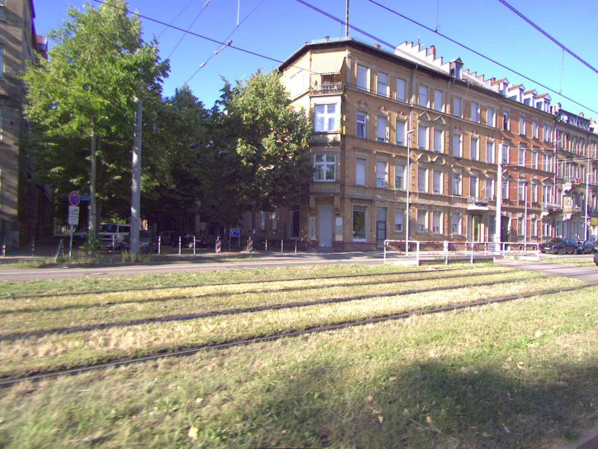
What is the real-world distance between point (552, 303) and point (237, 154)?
19133 mm

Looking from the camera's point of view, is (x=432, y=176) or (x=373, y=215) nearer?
(x=373, y=215)

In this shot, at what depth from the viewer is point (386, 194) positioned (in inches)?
1250

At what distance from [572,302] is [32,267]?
16922mm

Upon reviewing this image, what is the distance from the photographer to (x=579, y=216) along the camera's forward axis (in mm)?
51139

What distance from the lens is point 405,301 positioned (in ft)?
22.8

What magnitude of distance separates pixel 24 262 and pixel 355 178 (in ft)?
74.3

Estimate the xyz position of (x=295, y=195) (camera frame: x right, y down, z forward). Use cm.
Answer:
(-26, -206, 2787)

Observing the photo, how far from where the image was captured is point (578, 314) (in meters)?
6.16

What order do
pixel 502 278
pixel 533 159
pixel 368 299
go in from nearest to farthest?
1. pixel 368 299
2. pixel 502 278
3. pixel 533 159

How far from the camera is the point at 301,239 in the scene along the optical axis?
2987 centimetres

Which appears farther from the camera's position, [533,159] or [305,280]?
[533,159]

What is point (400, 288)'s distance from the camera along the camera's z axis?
28.3ft

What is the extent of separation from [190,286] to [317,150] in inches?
860

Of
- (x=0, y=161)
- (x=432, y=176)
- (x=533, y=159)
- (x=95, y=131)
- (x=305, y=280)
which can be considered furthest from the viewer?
(x=533, y=159)

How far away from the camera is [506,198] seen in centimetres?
4177

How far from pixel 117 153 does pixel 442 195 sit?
28312 mm

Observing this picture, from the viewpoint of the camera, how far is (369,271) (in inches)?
492

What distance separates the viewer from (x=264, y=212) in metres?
36.2

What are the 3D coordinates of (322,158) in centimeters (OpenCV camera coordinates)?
(182, -488, 2869)

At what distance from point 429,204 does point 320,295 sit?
97.3ft

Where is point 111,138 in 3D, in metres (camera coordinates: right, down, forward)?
(-11.70, -5.14, 22.62)

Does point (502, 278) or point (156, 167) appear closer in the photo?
point (502, 278)
